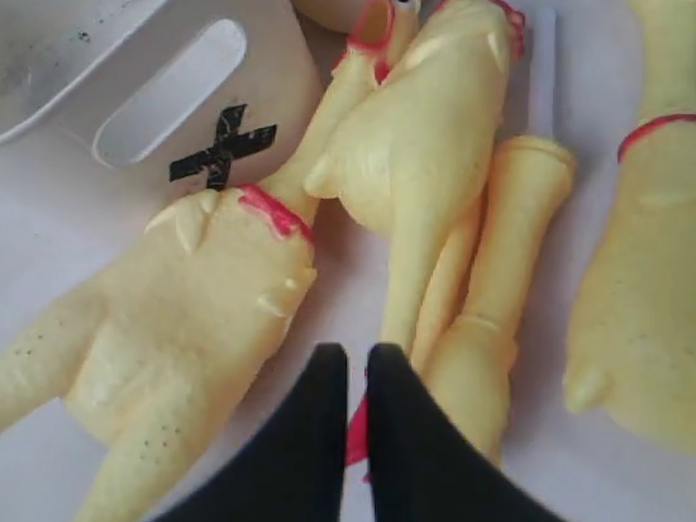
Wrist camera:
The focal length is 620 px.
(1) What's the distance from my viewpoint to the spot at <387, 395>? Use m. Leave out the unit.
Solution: 0.096
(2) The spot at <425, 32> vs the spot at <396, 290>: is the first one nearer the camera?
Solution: No.
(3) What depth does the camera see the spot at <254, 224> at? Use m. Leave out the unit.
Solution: 0.288
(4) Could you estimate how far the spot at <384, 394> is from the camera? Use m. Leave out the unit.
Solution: 0.098
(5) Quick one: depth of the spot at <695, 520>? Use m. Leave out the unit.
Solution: 0.250
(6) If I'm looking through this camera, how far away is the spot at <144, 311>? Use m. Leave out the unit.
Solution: 0.262
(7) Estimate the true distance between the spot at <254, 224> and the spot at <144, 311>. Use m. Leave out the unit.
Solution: 0.061
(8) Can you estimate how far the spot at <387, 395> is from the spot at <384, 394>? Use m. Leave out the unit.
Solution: 0.002
